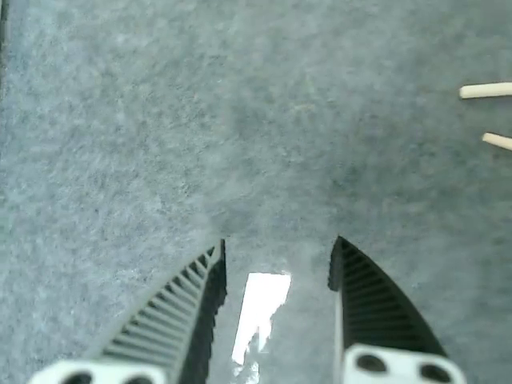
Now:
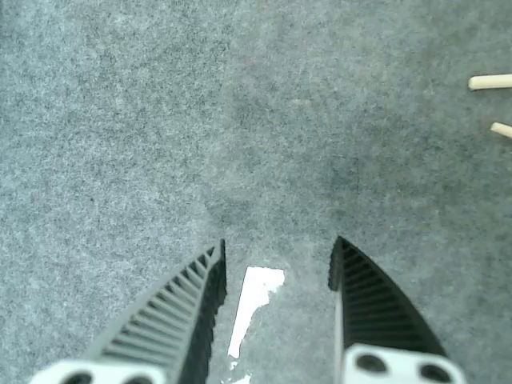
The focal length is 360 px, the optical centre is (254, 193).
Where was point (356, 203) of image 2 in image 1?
[354, 210]
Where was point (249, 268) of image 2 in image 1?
[250, 274]
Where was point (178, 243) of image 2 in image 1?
[181, 252]
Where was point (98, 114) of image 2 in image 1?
[101, 129]
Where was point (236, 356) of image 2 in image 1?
[241, 362]
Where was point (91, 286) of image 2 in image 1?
[97, 295]
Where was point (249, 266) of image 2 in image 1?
[250, 273]
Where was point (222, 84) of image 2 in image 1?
[220, 97]
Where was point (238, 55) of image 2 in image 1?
[234, 69]
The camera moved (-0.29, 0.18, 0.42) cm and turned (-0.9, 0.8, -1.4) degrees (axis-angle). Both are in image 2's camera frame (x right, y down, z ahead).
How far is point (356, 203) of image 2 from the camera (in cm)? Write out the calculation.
In image 1: (354, 210)
Lens distortion: small
With the camera's turn undone = (354, 210) rotated by (0.9, -0.8, 1.4) degrees = (348, 207)
Parallax in x = 348 − 356 = -8 px, too small to triangulate
Estimated depth ≈ 18.2 cm
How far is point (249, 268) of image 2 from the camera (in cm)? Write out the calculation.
In image 1: (250, 274)
Lens distortion: small
With the camera's turn undone = (250, 274) rotated by (0.9, -0.8, 1.4) degrees = (243, 268)
Parallax in x = 243 − 249 = -6 px, too small to triangulate
Estimated depth ≈ 19.5 cm
